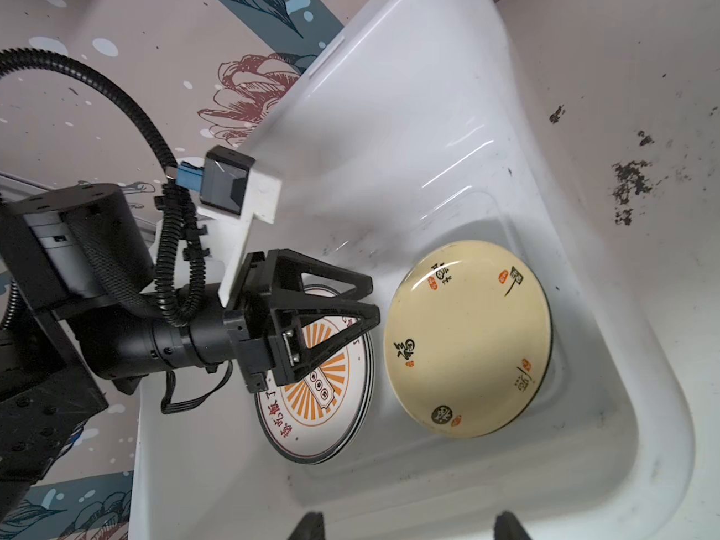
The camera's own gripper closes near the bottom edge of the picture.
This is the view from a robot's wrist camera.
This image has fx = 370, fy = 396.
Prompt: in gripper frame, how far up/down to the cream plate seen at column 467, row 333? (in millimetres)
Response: The up/down move of the end effector in its own frame that lines it up with the cream plate seen at column 467, row 333 is 68mm down.

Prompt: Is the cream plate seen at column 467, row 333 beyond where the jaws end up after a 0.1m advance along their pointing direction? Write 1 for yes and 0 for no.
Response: 1

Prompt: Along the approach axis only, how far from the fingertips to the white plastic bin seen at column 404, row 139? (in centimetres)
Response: 29.8cm.

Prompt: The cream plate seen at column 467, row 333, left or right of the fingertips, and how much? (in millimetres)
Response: Roughly 54mm to the right for the cream plate seen at column 467, row 333.

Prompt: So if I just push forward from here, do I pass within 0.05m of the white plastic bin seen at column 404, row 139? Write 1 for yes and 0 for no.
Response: 0

